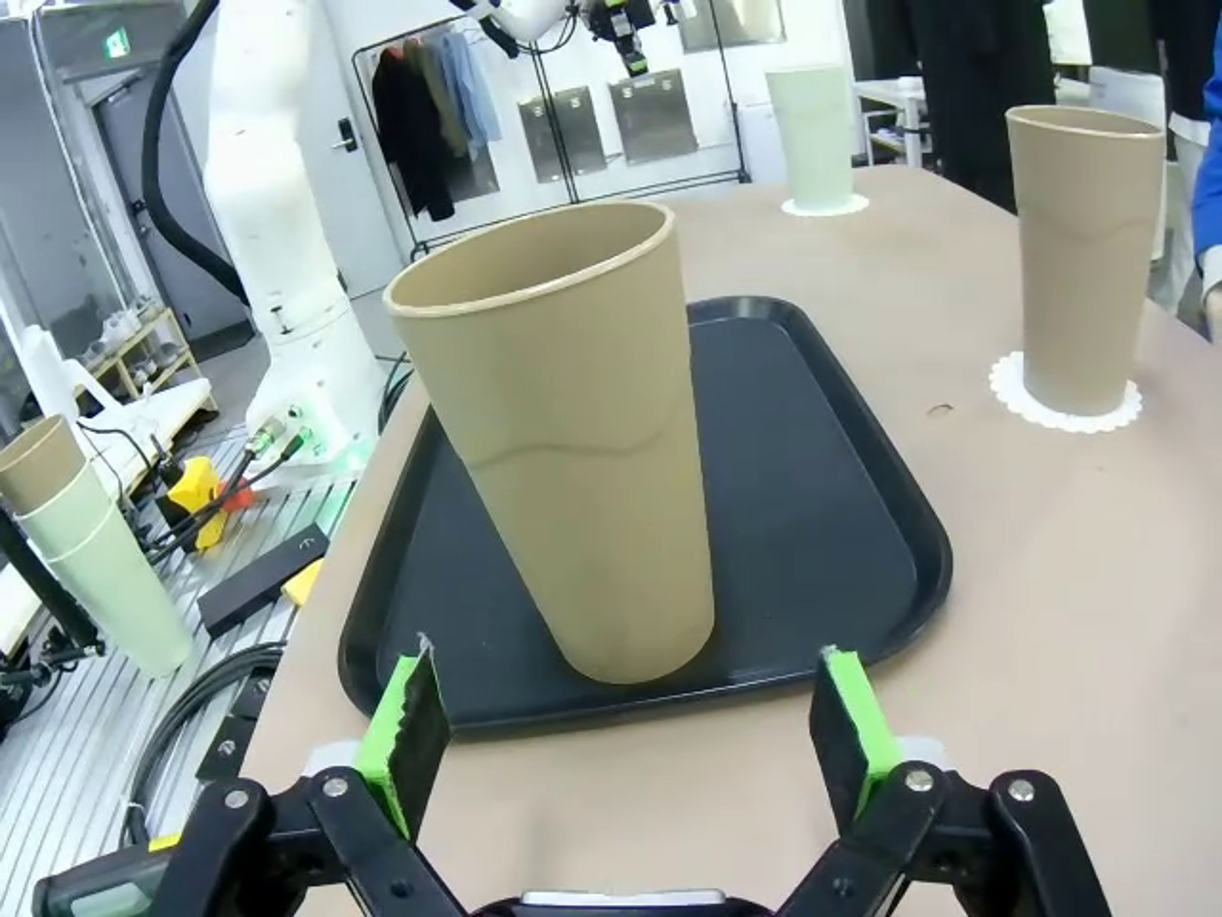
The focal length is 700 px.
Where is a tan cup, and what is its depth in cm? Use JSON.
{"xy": [545, 323], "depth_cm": 16.3}
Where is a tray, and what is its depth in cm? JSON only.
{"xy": [829, 545], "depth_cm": 28.8}
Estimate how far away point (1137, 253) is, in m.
0.26
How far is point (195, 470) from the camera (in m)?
0.68
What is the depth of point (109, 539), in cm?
46.4
